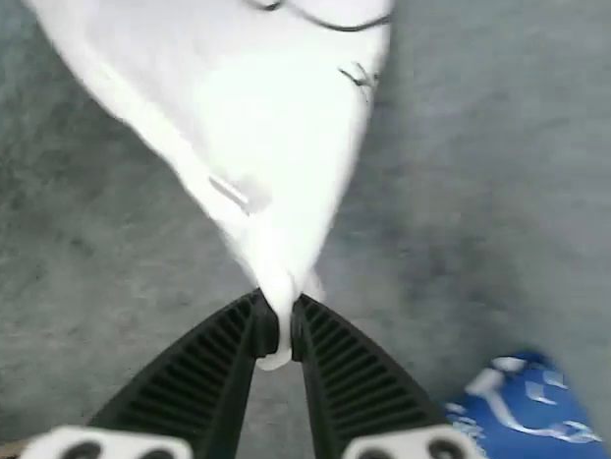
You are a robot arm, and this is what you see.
> Give me the depth of the point at (577, 124). In mm, please.
282 mm.
> please estimate depth for the point at (141, 199)
In mm, please.
242 mm.
> How far is the point at (186, 407) from where the picture was taken? In mm, please.
85 mm.
> I'm trying to figure out if the point at (210, 367) or the point at (30, 284) is closer to the camera. Which?
The point at (210, 367).
> Based on this photo, what's the distance between the point at (210, 367) and the point at (141, 199)? In mm, please.
166 mm.
> Tell me the distance from the viewpoint to the point at (174, 369). In mm, please.
94 mm.
> depth of the point at (85, 253)
In mm, please.
242 mm.
